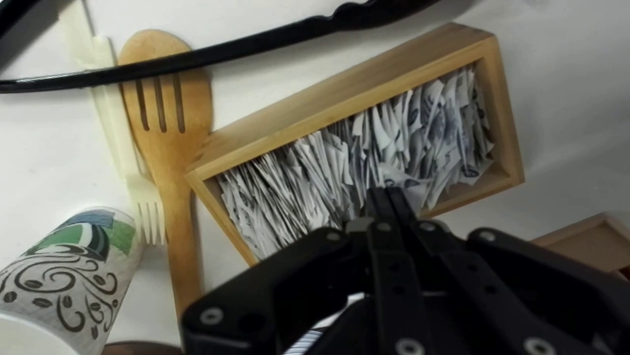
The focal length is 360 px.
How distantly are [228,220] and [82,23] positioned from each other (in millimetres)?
147

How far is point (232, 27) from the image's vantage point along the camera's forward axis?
222mm

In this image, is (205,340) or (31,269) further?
(31,269)

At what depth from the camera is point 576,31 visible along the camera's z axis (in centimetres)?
23.0

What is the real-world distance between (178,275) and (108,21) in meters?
0.201

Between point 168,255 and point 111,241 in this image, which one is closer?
point 111,241

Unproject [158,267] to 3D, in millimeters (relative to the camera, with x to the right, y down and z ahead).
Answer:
(-138, 77, 315)

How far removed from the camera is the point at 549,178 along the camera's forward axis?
28.3 centimetres

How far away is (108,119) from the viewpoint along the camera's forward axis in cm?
24.5

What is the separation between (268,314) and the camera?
90 mm

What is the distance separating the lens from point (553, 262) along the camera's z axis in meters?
0.107

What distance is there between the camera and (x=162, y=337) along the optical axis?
0.080m

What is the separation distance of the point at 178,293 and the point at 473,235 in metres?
0.277

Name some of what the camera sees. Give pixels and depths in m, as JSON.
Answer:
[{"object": "small open wooden box", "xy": [325, 100], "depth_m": 0.201}, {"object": "pale fork", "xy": [147, 204], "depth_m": 0.280}, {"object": "paper cup", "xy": [79, 266], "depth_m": 0.225}, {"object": "slotted wooden spoon", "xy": [169, 158], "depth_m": 0.255}]

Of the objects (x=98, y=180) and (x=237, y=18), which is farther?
(x=98, y=180)

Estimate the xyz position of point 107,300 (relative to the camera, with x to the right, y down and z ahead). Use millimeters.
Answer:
(-133, 77, 229)

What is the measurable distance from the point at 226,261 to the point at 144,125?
5.28 inches

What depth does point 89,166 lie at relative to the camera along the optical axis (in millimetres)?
266
